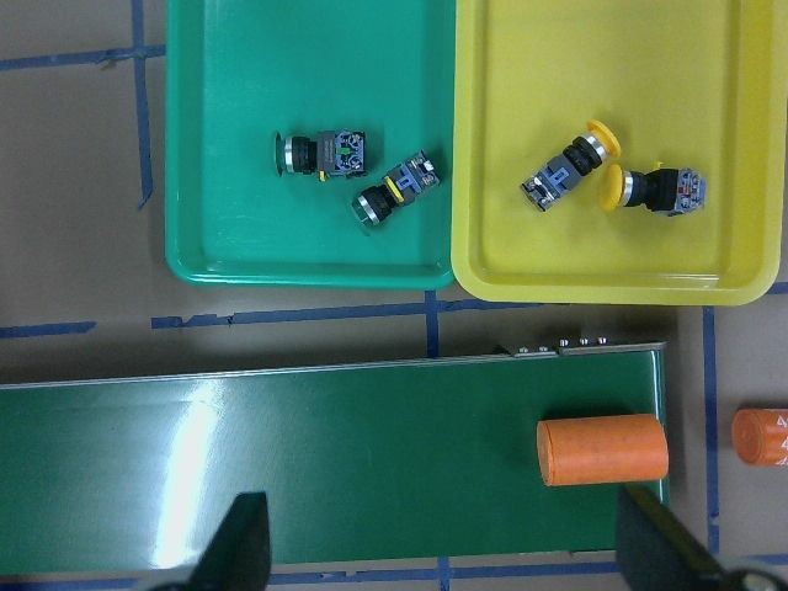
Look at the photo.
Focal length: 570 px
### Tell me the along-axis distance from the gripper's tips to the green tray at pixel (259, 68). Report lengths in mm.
Approximately 360 millimetres.

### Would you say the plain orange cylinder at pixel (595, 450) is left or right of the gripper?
Right.

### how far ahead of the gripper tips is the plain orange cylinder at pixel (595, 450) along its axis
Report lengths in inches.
Approximately 9.5 inches.

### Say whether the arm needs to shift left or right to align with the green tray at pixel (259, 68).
Left.

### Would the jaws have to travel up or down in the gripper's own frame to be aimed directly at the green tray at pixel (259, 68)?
Up.

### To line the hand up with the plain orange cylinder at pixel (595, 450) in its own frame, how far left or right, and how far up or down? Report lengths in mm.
Right 129 millimetres / down 79 millimetres.

